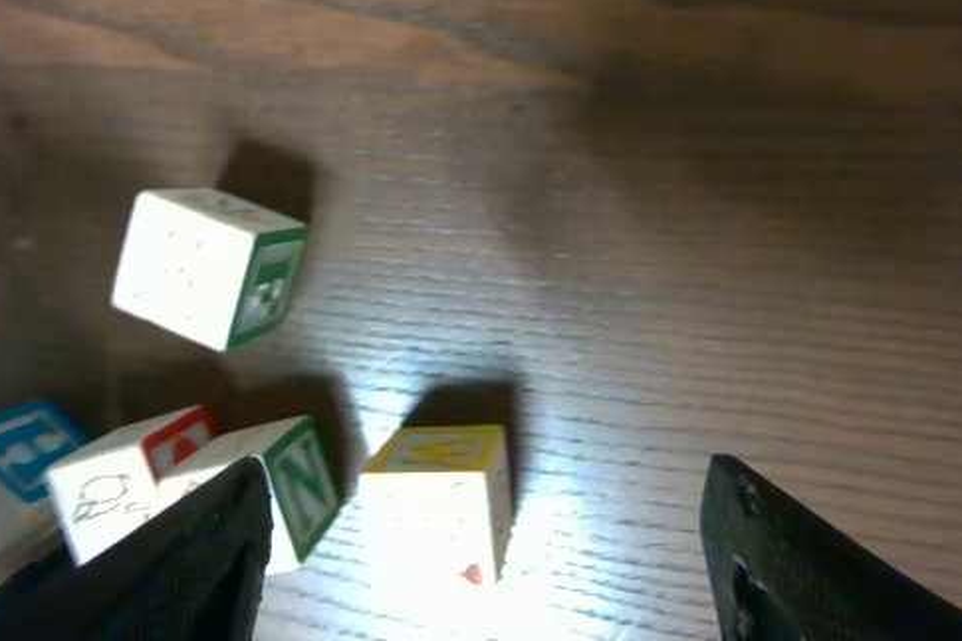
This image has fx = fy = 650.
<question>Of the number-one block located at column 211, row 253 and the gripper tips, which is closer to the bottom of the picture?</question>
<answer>The gripper tips are nearer the bottom of the picture than the number-one block located at column 211, row 253.</answer>
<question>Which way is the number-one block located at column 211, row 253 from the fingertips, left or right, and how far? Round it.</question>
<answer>Roughly 0.06 m to the left for the number-one block located at column 211, row 253.</answer>
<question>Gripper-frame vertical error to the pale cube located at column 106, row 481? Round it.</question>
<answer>The up/down offset of the pale cube located at column 106, row 481 from the tool axis, in the gripper's frame, is 0.04 m down.</answer>
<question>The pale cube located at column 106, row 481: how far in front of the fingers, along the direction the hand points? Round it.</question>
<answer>The pale cube located at column 106, row 481 is 0.05 m ahead.</answer>
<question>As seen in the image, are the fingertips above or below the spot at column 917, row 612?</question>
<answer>The fingertips appear above the spot at column 917, row 612 in the image.</answer>
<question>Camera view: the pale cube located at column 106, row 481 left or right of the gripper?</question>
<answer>For the pale cube located at column 106, row 481, it's left.</answer>
